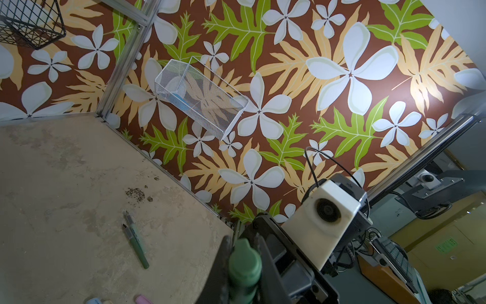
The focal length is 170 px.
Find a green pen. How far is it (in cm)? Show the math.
Position in the image: (127, 230)
Opposite edges: (123, 224), (147, 267)
Span in the image = sqrt((147 - 123)**2 + (267 - 224)**2) = 49 px
Actual span ~ 12.2 cm
Distance = focal length * actual span / span in the image = 170 * 12.2 / 49 = 42.3 cm
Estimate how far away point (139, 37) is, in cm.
61.4
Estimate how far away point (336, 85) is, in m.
0.577
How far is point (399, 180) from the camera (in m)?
0.605
